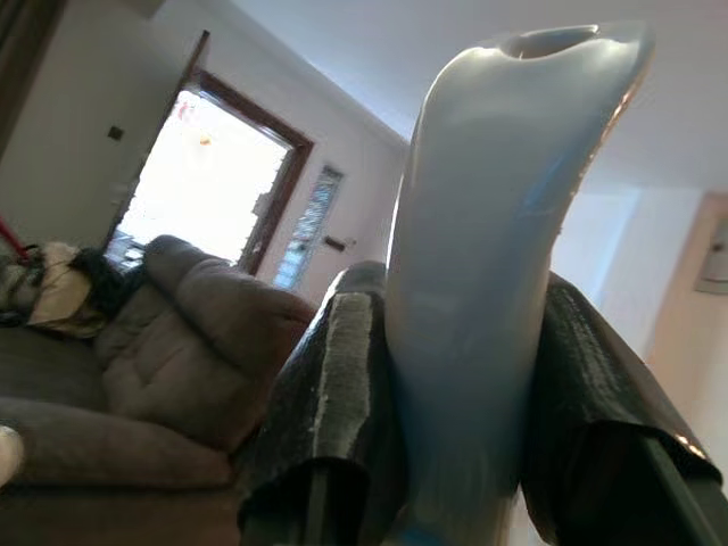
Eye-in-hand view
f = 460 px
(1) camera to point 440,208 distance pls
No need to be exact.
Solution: ~6 cm
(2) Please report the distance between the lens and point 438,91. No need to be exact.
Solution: ~7 cm
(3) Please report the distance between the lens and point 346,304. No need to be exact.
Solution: ~7 cm
